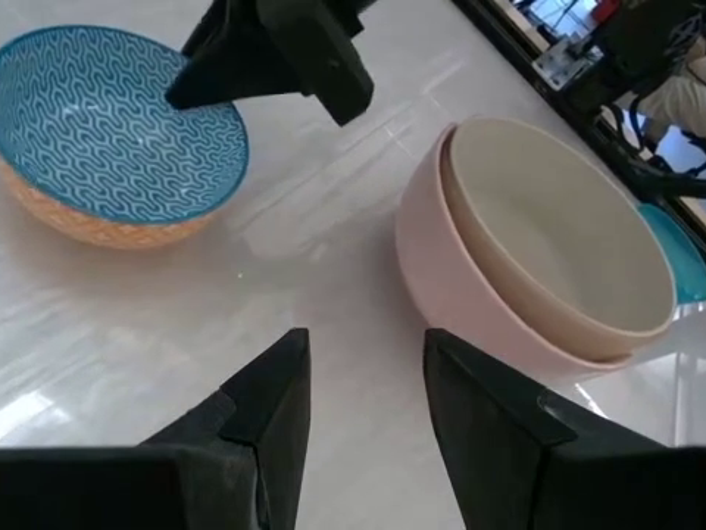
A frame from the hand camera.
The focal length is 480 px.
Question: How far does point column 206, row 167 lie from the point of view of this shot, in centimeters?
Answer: 27.3 centimeters

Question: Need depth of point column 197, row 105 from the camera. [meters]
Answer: 0.242 meters

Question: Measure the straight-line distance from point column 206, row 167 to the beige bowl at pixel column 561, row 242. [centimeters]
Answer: 26.4 centimeters

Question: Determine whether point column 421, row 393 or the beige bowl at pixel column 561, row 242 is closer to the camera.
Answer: point column 421, row 393

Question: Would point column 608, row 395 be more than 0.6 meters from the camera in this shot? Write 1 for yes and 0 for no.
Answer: 0

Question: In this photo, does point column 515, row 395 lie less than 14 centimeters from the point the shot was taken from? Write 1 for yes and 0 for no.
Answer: 1

